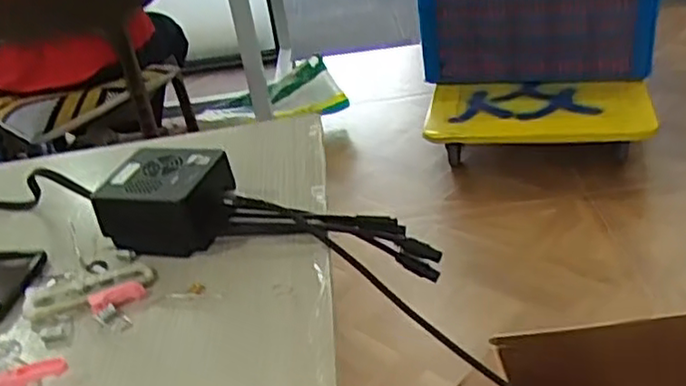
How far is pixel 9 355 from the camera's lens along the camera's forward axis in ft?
1.34

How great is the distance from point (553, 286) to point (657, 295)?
20.7 centimetres

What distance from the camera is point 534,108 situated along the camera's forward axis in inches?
74.04

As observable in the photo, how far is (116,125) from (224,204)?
4.995 feet

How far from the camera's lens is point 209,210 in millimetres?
490

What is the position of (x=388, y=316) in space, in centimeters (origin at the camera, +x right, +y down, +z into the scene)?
(9.3, 25.3, 141.8)

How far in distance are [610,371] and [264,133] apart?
58.8 centimetres

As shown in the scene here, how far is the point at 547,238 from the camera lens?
1.66 metres

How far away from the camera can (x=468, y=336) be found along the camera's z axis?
56.89 inches

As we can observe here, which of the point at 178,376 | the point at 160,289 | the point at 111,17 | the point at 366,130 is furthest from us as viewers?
the point at 366,130

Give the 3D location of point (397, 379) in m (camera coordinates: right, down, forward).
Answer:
(0.113, 0.383, 1.426)

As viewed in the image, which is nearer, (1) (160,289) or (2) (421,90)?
(1) (160,289)

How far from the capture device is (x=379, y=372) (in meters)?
1.43

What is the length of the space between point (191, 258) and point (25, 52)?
127.5cm

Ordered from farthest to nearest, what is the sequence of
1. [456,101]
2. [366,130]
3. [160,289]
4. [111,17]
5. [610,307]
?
[366,130] > [456,101] > [111,17] > [610,307] > [160,289]

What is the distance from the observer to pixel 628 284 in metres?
1.49

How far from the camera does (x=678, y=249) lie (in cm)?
153.1

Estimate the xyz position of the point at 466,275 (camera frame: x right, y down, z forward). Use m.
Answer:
(0.281, 0.186, 1.576)

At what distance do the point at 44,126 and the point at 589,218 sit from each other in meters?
1.28

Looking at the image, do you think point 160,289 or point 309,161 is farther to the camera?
point 309,161

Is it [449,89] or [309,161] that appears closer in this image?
[309,161]

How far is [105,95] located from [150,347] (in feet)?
4.25

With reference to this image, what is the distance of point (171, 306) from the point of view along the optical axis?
1.452 ft
